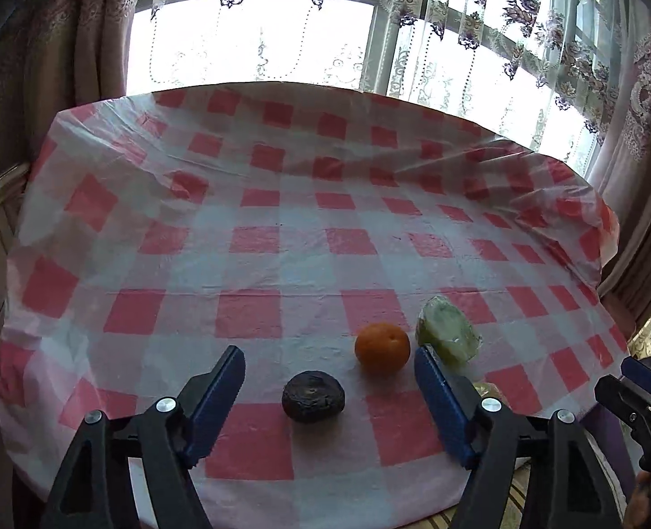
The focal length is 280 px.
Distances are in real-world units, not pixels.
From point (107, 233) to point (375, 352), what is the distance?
0.306m

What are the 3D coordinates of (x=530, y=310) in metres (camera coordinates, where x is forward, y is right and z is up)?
(0.280, 0.261, -0.055)

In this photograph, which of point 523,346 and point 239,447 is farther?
point 523,346

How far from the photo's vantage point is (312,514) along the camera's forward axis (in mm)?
113

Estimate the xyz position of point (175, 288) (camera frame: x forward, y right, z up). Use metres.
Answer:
(0.239, -0.145, -0.021)

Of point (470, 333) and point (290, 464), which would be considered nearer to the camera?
point (290, 464)

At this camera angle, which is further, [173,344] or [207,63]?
[207,63]

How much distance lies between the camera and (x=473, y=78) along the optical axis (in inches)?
21.34

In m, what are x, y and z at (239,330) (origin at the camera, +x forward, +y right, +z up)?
(0.215, -0.071, -0.053)

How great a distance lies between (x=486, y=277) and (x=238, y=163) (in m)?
0.418

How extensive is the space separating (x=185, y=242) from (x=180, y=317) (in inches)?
4.48

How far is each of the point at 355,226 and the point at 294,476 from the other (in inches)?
11.77

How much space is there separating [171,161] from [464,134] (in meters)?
0.623

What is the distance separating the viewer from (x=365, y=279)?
284mm

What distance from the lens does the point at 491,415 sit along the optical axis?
6.2 centimetres

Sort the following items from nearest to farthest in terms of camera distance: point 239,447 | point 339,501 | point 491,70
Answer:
point 339,501 → point 239,447 → point 491,70

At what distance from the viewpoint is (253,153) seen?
0.451 meters

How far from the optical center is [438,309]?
0.694ft

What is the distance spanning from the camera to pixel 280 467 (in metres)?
0.136

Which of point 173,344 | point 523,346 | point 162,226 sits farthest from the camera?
point 162,226

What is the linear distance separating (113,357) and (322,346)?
0.587ft

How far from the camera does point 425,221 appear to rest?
0.412m

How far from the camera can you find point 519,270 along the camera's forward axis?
34.8cm
